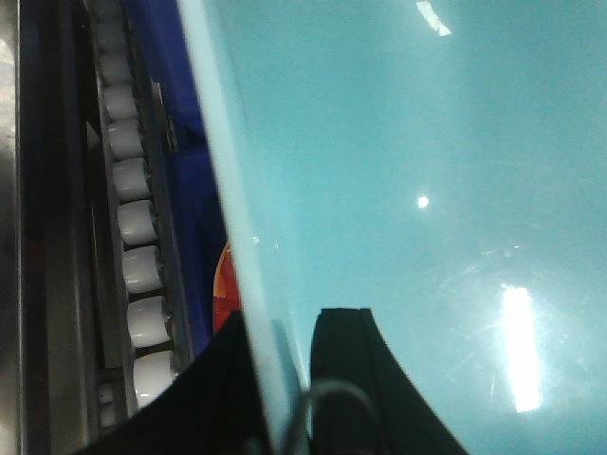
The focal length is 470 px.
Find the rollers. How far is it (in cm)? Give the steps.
Location: (137, 223)
Opposite edges: (132, 203), (141, 245)
Apparent size = sqrt((141 - 132)^2 + (245 - 203)^2) = 43 px
Real size ≈ 3.1 cm
Distance = focal length * real size / apparent size = 470 * 3.1 / 43 = 33.9 cm
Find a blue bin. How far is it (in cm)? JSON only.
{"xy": [399, 189], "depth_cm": 19.1}
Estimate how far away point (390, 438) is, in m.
0.069
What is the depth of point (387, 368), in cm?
8.8
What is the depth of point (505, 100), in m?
0.200
